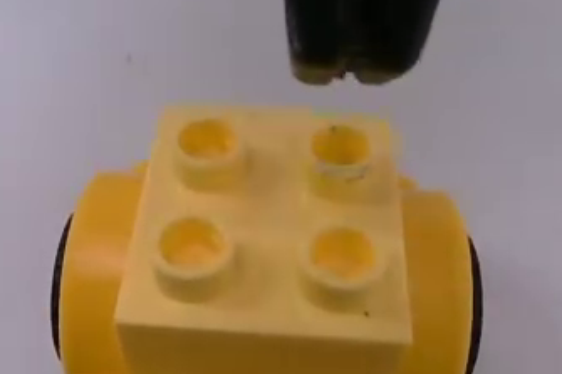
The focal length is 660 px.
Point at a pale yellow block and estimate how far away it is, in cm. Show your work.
Pixel: (262, 358)
Edges: (130, 247), (406, 269)
Apparent size = sqrt((406 - 130)^2 + (269 - 247)^2) = 277 px
Real size ≈ 3.2 cm
Depth = focal length * real size / apparent size = 660 * 3.2 / 277 = 7.6 cm
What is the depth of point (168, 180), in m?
0.083
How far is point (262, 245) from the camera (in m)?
0.078
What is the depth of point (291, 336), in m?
0.074
